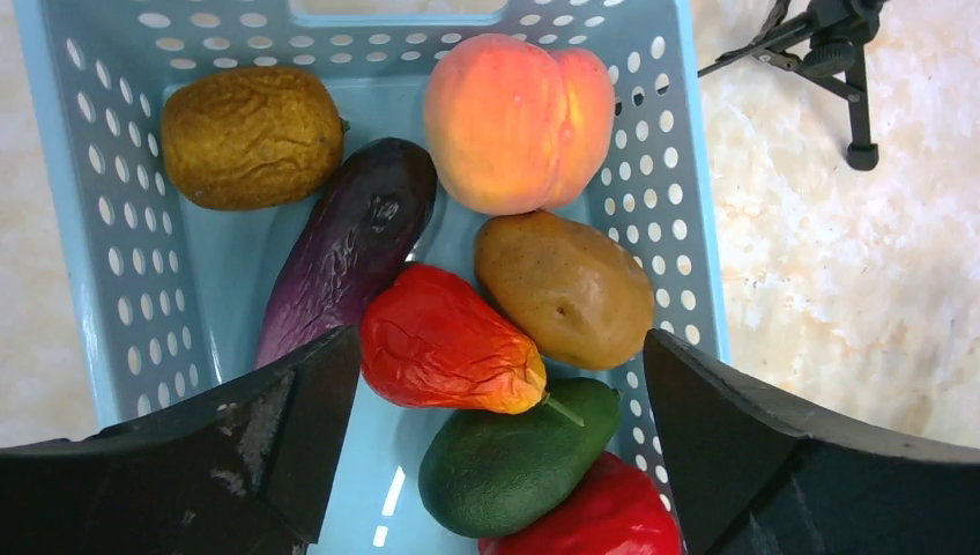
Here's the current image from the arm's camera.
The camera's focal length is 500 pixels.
<question>For the blue basket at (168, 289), what's the left/right correction for the gripper?
[A] right: 12.1 cm
[B] left: 12.1 cm</question>
<answer>B</answer>
<question>What is the forward (approach-axis) distance from the jaw tips to the blue basket?
[A] 5.2 cm
[B] 2.0 cm
[C] 3.2 cm
[D] 8.5 cm</question>
<answer>C</answer>
